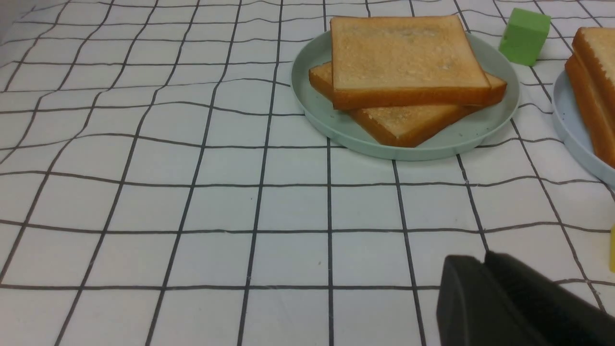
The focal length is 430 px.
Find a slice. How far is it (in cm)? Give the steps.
Position in the image: (404, 61)
Opposite edges: (332, 63), (477, 60)
Apparent size = √((477 − 332)² + (63 − 60)²) = 145 px
True size ≈ 11.3 cm
Distance = focal length × true size / apparent size = 430 × 11.3 / 145 = 33.5 cm
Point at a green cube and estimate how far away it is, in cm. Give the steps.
Position in the image: (526, 31)
Opposite edges: (505, 29), (543, 44)
Apparent size = √((543 − 505)² + (44 − 29)²) = 41 px
True size ≈ 3.5 cm
Distance = focal length × true size / apparent size = 430 × 3.5 / 41 = 36.7 cm
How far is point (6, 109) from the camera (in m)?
0.359
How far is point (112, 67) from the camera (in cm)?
40.3
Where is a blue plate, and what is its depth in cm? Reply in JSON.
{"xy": [571, 130], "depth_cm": 33.8}
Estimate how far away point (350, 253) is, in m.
0.267
